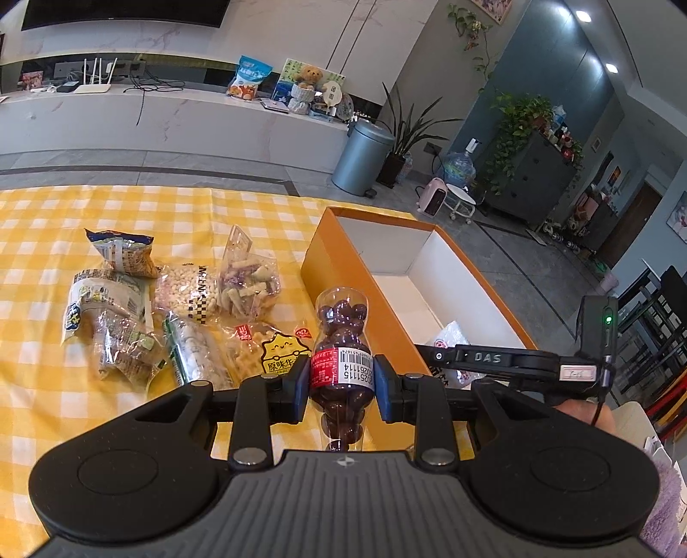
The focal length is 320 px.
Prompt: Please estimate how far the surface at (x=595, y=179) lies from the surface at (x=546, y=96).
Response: 7.5 ft.

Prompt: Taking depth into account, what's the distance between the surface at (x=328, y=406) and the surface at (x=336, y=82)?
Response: 6.5 ft.

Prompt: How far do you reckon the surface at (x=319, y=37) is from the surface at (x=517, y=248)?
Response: 7.3 ft.

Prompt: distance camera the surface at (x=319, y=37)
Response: 4.6 ft.

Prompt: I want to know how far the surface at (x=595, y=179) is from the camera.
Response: 11.4 ft.

